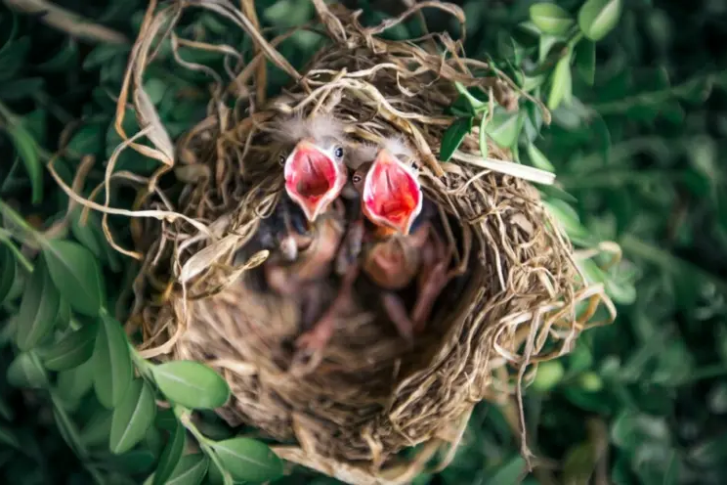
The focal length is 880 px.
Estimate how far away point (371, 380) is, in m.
0.287
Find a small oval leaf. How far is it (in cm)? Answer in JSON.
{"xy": [111, 363], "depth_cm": 20.3}
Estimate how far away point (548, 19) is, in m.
0.225
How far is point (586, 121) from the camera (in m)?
0.258
